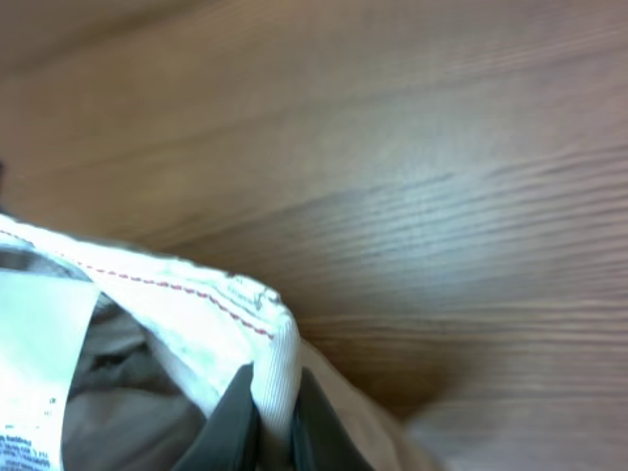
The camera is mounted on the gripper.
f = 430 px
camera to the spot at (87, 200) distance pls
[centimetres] 51.4
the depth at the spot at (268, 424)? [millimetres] 74
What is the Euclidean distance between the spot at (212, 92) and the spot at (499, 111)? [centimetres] 29.8
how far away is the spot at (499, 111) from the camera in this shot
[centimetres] 39.6
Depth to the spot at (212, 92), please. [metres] 0.478
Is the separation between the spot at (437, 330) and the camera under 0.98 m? Yes
